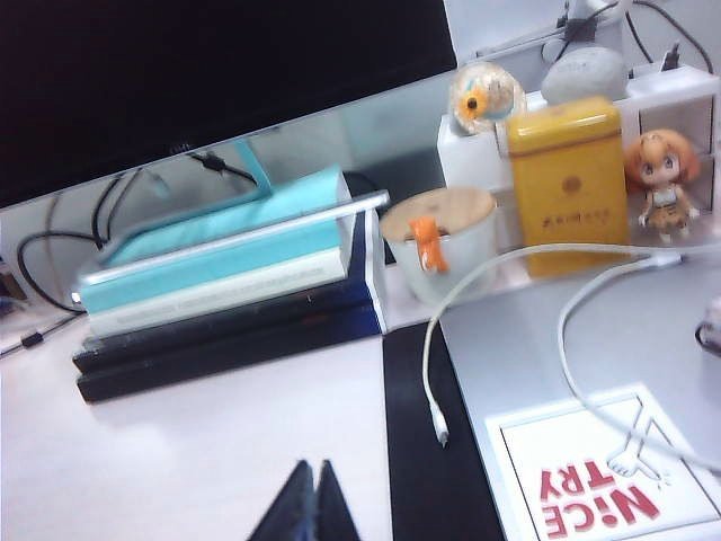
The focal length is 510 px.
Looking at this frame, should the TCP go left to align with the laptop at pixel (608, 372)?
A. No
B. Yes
A.
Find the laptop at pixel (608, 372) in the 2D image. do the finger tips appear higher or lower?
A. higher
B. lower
B.
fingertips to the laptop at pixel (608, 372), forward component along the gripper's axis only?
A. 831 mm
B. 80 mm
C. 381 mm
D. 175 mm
D.
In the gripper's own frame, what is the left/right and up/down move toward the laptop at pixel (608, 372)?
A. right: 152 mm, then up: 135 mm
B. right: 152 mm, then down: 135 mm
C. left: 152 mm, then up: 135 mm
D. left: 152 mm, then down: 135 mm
B.
